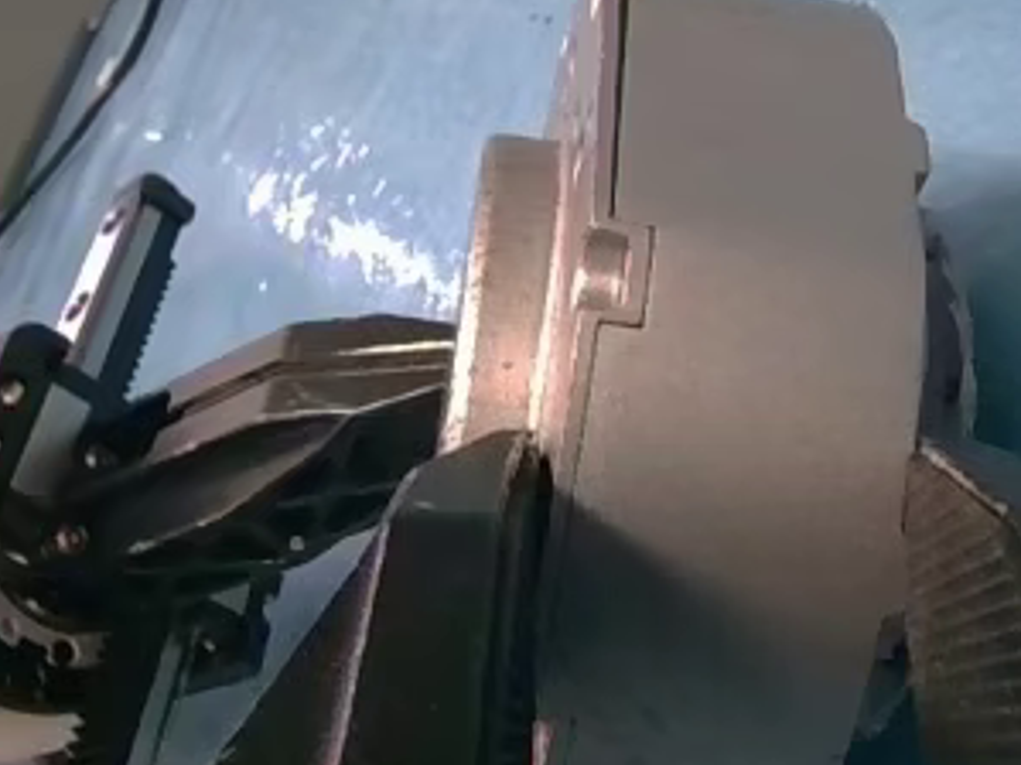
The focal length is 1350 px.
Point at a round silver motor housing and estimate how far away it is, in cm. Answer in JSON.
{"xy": [694, 288], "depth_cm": 9.6}
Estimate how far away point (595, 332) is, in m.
0.094
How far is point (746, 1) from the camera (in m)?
0.118
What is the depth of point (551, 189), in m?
0.116
